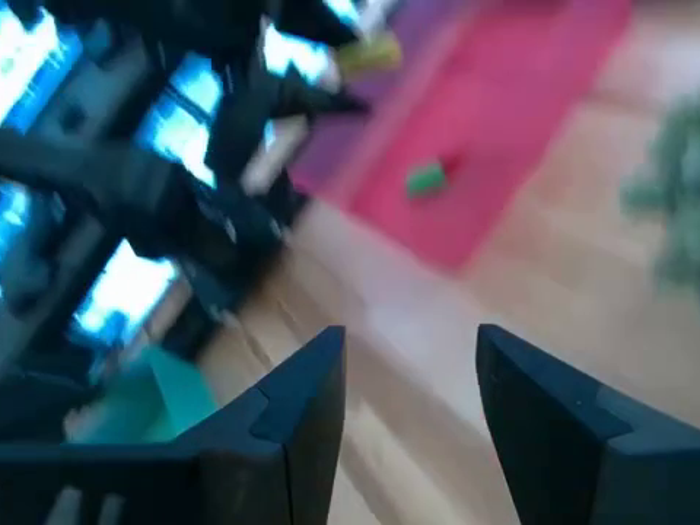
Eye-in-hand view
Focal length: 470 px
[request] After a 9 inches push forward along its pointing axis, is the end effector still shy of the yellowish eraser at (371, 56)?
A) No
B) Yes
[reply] B) Yes
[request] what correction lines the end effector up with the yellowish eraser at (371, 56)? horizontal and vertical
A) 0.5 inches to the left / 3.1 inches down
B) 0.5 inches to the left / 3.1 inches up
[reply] B) 0.5 inches to the left / 3.1 inches up
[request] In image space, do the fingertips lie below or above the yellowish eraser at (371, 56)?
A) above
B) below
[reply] B) below
